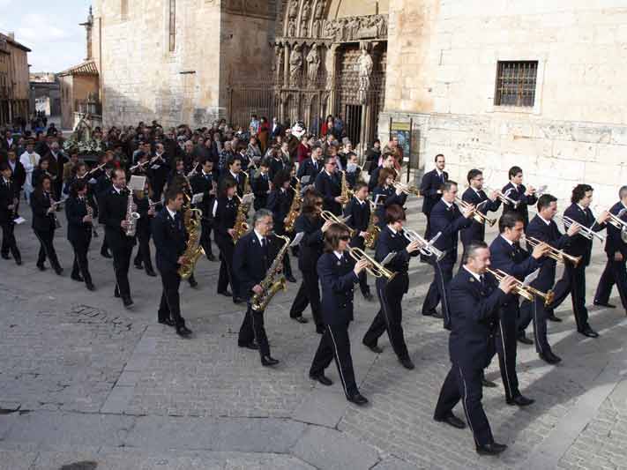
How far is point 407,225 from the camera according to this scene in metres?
12.9

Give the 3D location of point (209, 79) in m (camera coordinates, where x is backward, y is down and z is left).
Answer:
(-21.71, -5.48, 3.68)

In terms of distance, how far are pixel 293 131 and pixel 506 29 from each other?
6.55 m

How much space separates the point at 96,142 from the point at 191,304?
9.67m

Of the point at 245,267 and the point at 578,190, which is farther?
the point at 578,190

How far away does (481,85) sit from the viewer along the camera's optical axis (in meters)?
14.8

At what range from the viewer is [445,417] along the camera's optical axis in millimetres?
5485

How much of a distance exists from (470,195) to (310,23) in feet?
47.6

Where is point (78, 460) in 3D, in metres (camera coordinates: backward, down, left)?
(-4.84, 1.78, 1.86)

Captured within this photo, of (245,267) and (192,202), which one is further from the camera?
(192,202)

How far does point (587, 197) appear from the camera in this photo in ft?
25.3

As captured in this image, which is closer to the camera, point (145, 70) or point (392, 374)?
point (392, 374)

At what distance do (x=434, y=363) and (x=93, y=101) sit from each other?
101 ft

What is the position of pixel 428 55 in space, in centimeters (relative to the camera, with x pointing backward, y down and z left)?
(-1651, -478, -306)

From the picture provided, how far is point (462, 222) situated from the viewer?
7664 millimetres

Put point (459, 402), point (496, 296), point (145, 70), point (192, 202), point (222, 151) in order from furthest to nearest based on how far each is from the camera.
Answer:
1. point (145, 70)
2. point (222, 151)
3. point (192, 202)
4. point (459, 402)
5. point (496, 296)

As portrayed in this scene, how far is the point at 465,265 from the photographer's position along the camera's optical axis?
17.2 feet

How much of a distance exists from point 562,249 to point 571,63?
23.8 ft

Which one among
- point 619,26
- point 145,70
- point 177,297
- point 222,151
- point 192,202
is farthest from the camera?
point 145,70

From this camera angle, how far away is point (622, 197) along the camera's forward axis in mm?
8040

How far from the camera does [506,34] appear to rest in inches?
556

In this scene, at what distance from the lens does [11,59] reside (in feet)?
198

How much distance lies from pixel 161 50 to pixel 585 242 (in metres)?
21.3
